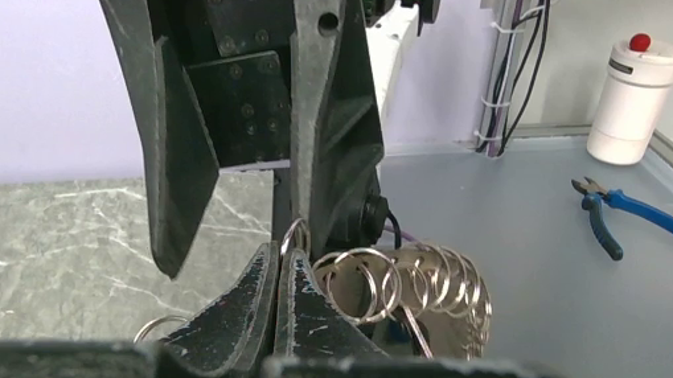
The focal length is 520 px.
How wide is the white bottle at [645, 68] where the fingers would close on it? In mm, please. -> Roughly 79 mm.
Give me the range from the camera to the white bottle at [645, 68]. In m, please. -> It's 0.659 m away.
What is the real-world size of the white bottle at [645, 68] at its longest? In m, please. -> That's around 0.170 m.
